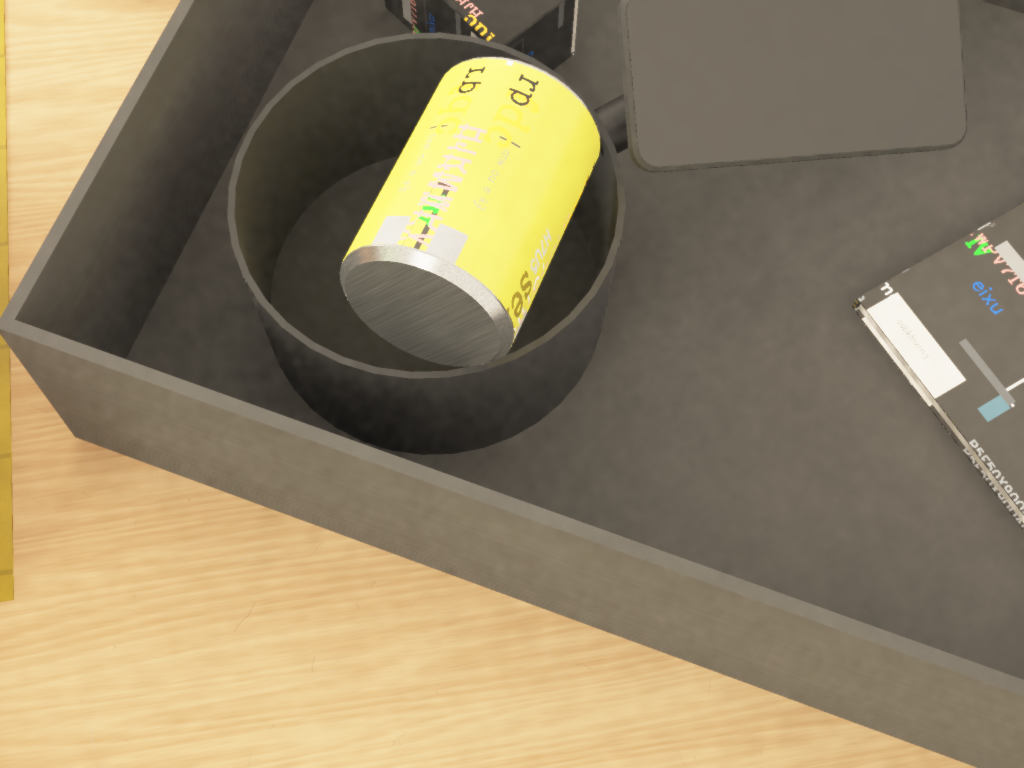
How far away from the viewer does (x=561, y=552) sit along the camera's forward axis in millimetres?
576

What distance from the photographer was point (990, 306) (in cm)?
70.8

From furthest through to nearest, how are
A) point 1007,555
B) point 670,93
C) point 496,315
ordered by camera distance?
point 1007,555, point 670,93, point 496,315

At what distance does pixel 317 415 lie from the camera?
2.278 ft

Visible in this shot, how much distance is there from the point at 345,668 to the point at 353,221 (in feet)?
0.724

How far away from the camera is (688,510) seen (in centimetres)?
67.8

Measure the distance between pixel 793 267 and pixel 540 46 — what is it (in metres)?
0.168

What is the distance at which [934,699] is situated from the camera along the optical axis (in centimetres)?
57.1

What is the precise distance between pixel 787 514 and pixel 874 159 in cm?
19.8

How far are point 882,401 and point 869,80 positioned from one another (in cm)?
15.3

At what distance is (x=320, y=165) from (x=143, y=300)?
0.350 feet

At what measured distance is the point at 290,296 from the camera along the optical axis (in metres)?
0.714

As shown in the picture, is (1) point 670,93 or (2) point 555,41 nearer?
(1) point 670,93

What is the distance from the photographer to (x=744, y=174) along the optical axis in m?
0.748

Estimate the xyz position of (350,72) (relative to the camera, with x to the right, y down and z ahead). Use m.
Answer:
(-0.074, -0.142, 0.673)

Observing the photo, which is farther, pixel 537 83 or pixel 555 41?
pixel 555 41

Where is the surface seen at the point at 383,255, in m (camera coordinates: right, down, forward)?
(-0.048, -0.048, 0.556)

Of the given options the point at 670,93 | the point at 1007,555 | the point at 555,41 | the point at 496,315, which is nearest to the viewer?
the point at 496,315

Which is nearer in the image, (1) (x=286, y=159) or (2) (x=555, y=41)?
(1) (x=286, y=159)

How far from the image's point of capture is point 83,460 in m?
0.688

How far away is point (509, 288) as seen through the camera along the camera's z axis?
1.849 ft

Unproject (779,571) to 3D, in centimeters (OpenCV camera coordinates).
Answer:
(12.1, 8.5, 66.7)

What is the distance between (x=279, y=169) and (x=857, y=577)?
0.323 meters
